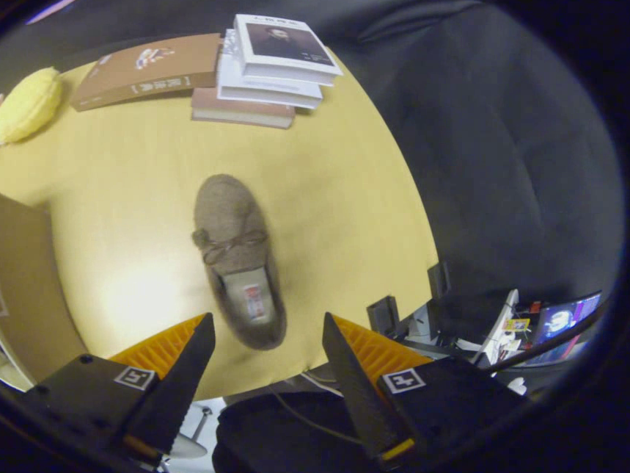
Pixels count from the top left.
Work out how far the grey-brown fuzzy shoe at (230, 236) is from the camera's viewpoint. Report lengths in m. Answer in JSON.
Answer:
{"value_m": 0.239}
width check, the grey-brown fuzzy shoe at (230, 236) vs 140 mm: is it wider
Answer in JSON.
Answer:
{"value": false}
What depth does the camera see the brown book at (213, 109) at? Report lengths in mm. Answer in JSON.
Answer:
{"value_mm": 315}
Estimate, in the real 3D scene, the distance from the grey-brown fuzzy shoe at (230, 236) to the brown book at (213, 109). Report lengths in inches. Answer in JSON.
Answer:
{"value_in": 9.2}
